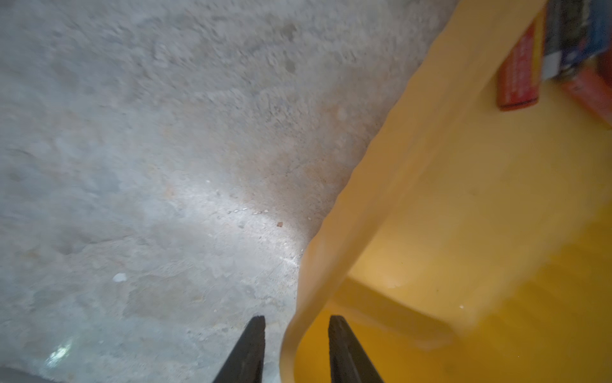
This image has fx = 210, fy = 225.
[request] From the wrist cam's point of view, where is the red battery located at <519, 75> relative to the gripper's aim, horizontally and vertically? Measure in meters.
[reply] Slide 0.103 m right and 0.093 m up.
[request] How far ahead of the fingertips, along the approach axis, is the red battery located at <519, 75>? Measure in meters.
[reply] That'd be 0.053 m.
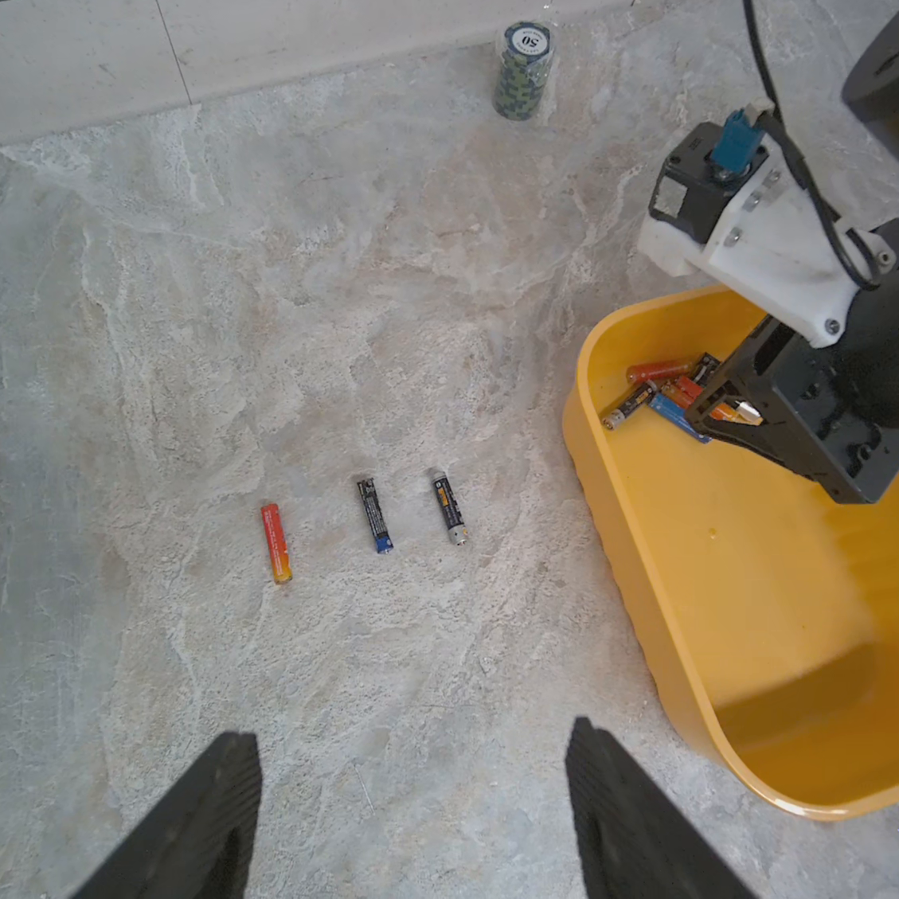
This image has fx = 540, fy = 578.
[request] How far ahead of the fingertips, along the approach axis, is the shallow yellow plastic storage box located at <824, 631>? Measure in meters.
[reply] That'd be 0.166 m.
